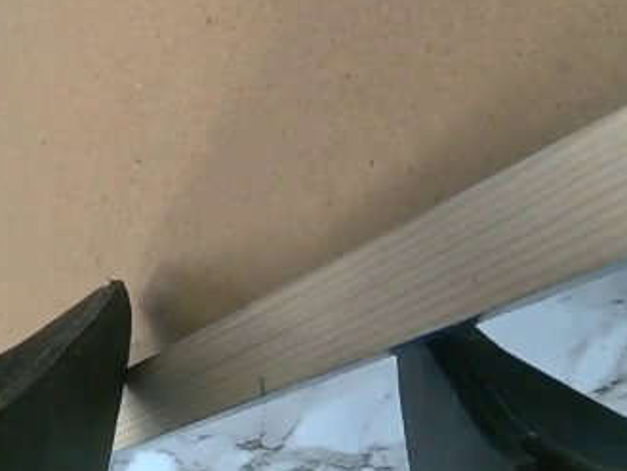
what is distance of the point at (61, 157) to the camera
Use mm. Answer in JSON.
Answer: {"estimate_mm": 204}
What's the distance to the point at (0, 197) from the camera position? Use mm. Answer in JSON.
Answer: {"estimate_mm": 222}
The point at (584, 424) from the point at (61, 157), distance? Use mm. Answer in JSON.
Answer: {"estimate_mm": 163}
